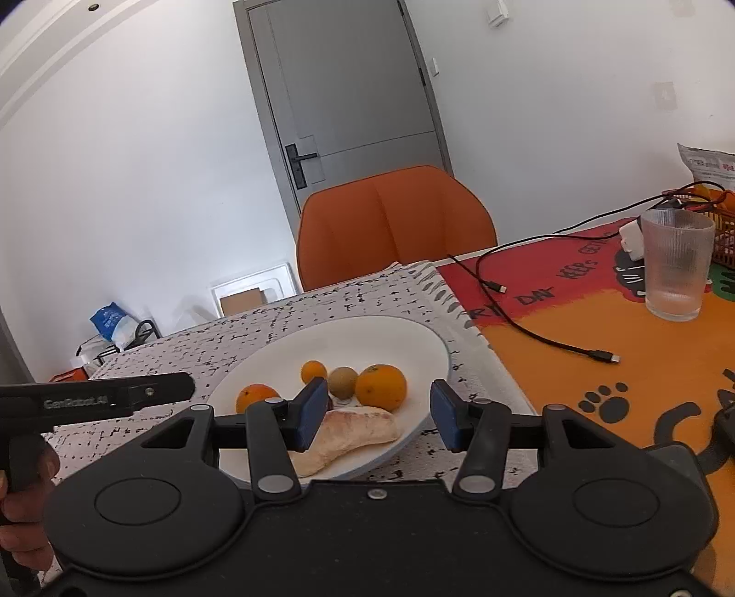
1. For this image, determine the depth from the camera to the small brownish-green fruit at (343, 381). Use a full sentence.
Relative to the camera, the small brownish-green fruit at (343, 381) sits at a depth of 10.7 inches.
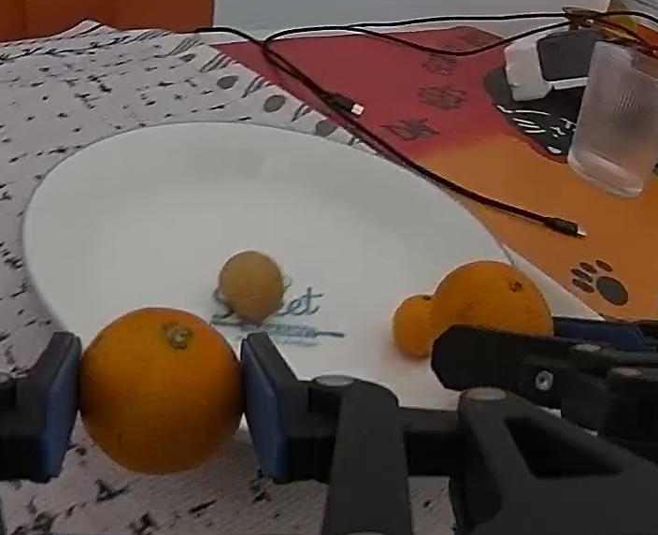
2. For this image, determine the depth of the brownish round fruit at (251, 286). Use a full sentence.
Relative to the camera, the brownish round fruit at (251, 286) sits at a depth of 10.8 inches.
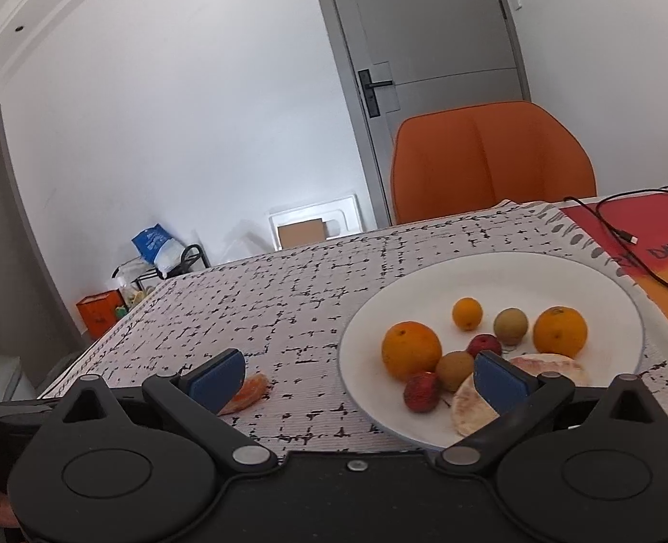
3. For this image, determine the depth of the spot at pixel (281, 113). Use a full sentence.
Relative to the camera, the spot at pixel (281, 113) sits at a depth of 64.6 inches.
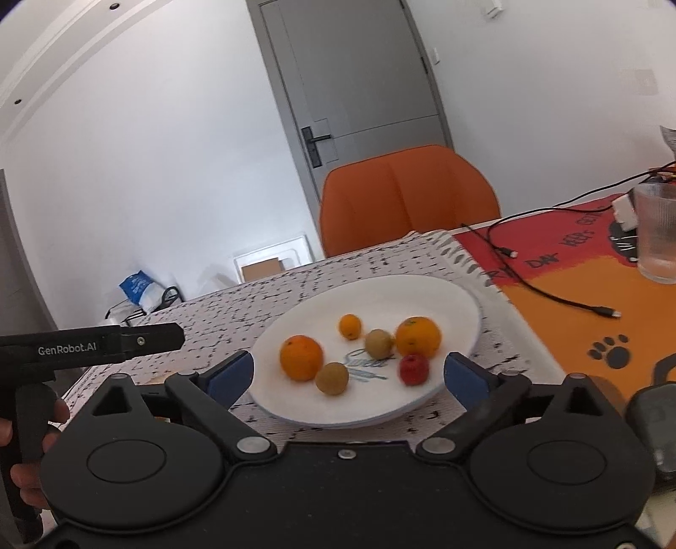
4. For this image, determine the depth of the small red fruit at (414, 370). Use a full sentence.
Relative to the camera, the small red fruit at (414, 370) sits at a depth of 8.8 inches.
